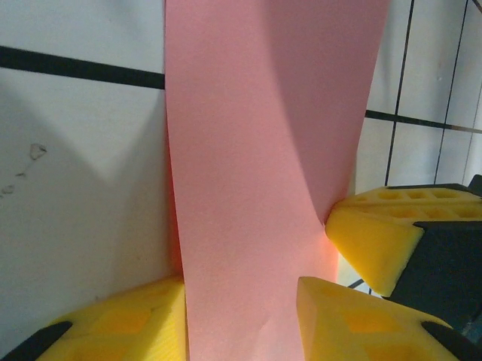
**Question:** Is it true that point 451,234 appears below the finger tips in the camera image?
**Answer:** No.

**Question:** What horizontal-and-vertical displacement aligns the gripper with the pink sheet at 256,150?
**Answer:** The sideways and vertical offset from the gripper's axis to the pink sheet at 256,150 is 0.2 inches right and 1.4 inches up.

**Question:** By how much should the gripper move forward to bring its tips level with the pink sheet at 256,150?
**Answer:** In the gripper's forward direction, the gap from the tips to the pink sheet at 256,150 measures 1.2 inches.

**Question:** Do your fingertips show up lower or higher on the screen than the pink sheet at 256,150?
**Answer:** In the frame, the fingertips appear lower than the pink sheet at 256,150.

